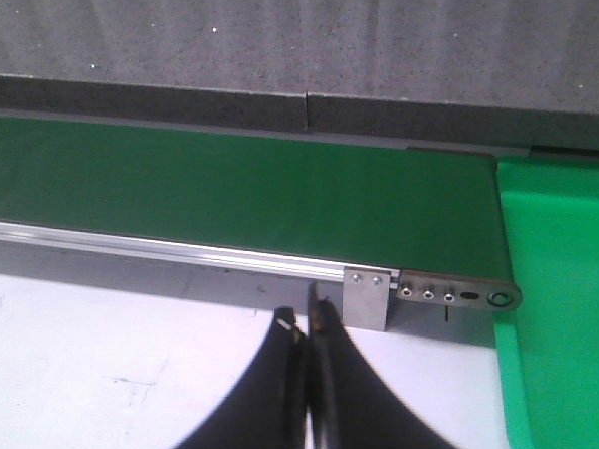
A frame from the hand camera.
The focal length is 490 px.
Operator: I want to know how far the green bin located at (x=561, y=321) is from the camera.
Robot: 39.5cm.
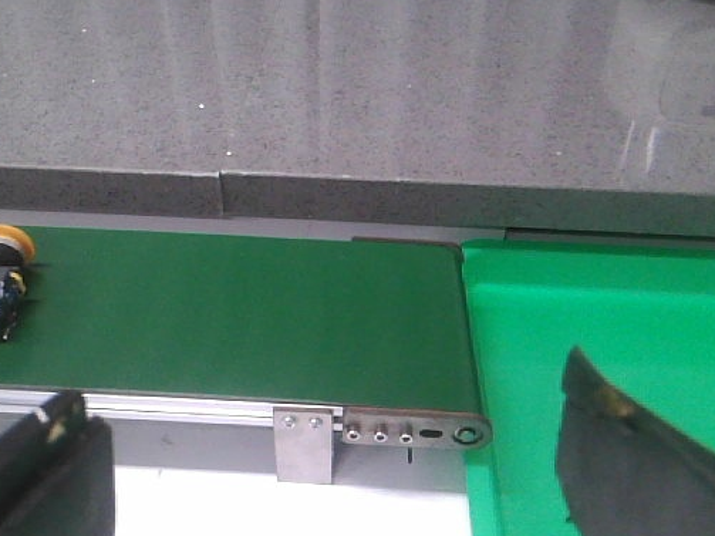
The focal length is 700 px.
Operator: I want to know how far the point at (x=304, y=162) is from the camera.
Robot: 53.6cm.
